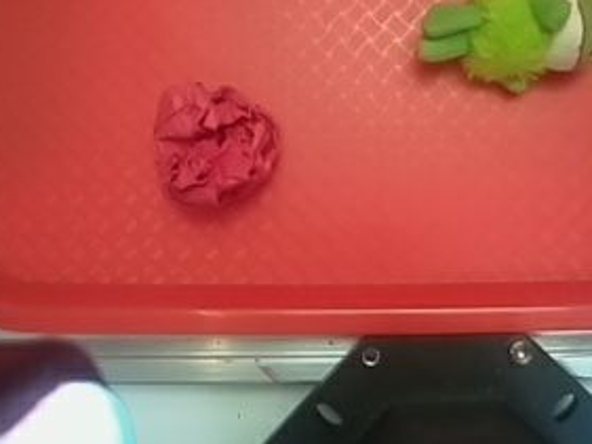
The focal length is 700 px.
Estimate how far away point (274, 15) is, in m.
0.298
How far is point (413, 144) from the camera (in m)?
0.294
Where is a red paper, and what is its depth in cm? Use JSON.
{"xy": [218, 142], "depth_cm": 26.8}
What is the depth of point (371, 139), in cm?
29.4
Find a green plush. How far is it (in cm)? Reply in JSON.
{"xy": [510, 32], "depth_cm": 26.2}
